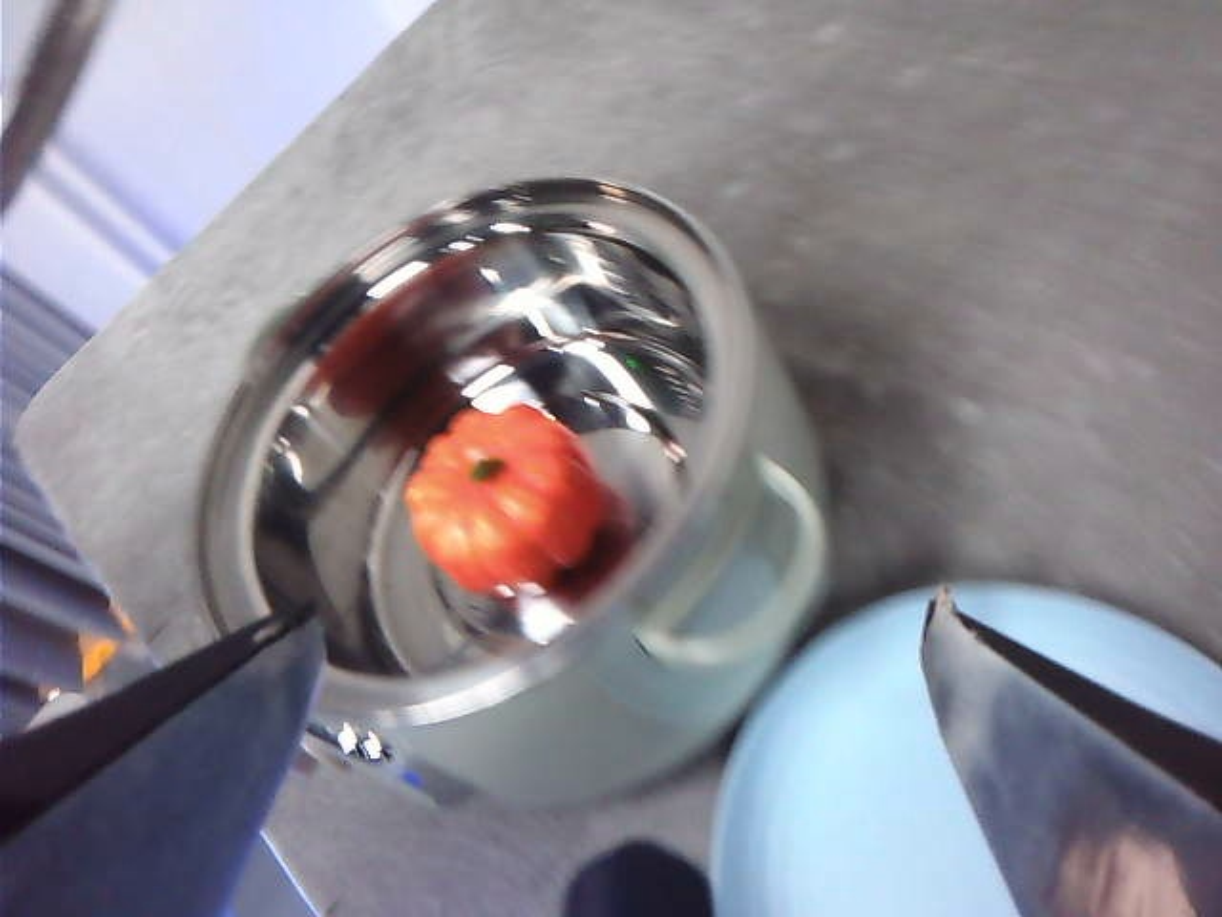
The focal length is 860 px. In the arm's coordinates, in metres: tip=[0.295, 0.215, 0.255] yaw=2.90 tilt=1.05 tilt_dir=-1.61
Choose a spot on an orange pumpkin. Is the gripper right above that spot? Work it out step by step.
Orange pumpkin: at (499, 501)
Spot straight below the gripper: (830, 904)
Gap right in the picture ≈ -0.097 m
Gap up in the picture ≈ 0.130 m
Picture right, in the arm's axes = (cos(yaw), sin(yaw)) = (cos(2.90), sin(2.90)) = (-0.971, 0.239)
Picture up, in the arm's axes = (-sin(yaw), cos(yaw)) = (-0.239, -0.971)
Move = gap right × picture right + gap up × picture up = -0.097 × (-0.971, 0.239) + 0.130 × (-0.239, -0.971) = (0.063, -0.149) m
New position = tip + move = (0.295, 0.215) + (0.063, -0.149) = (0.358, 0.066) m
Distance to move = √(0.063² + (-0.149)²) = 0.162 m
Lined up (within 0.02 m)? 0.162 ≥ 0.02, so no
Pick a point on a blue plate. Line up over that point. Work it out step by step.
Blue plate: at (860, 803)
Spot straight below the gripper: (830, 904)
Gap right in the picture ≈ 0.016 m
Gap up in the picture ≈ 0.034 m
Picture right, in the arm's axes = (cos(yaw), sin(yaw)) = (cos(2.90), sin(2.90)) = (-0.971, 0.239)
Picture up, in the arm's axes = (-sin(yaw), cos(yaw)) = (-0.239, -0.971)
Move = gap right × picture right + gap up × picture up = 0.016 × (-0.971, 0.239) + 0.034 × (-0.239, -0.971) = (-0.024, -0.029) m
New position = tip + move = (0.295, 0.215) + (-0.024, -0.029) = (0.271, 0.186) m
Distance to move = √((-0.024)² + (-0.029)²) = 0.038 m
Lined up before moving (within 0.02 m)? 0.038 ≥ 0.02, so no
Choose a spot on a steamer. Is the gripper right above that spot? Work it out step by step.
Steamer: at (757, 554)
Spot straight below the gripper: (830, 904)
Gap right in the picture ≈ 0.002 m
Gap up in the picture ≈ 0.086 m
Picture right, in the arm's axes = (cos(yaw), sin(yaw)) = (cos(2.90), sin(2.90)) = (-0.971, 0.239)
Picture up, in the arm's axes = (-sin(yaw), cos(yaw)) = (-0.239, -0.971)
Move = gap right × picture right + gap up × picture up = 0.002 × (-0.971, 0.239) + 0.086 × (-0.239, -0.971) = (-0.022, -0.083) m
New position = tip + move = (0.295, 0.215) + (-0.022, -0.083) = (0.273, 0.132) m
Distance to move = √((-0.022)² + (-0.083)²) = 0.086 m
Lined up (within 0.02 m)? 0.086 ≥ 0.02, so no
